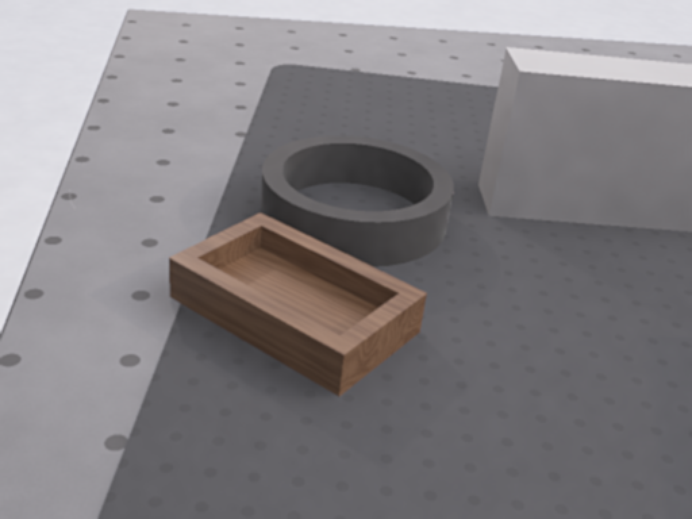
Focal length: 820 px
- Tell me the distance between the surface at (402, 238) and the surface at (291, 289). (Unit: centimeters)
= 6.4
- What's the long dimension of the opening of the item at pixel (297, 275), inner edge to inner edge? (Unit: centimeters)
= 7.5
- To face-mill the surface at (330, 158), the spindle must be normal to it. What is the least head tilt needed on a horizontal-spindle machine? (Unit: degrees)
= 0
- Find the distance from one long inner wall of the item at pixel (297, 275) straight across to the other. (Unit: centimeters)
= 3.9
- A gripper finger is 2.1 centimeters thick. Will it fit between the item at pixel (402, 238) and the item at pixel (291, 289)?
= no
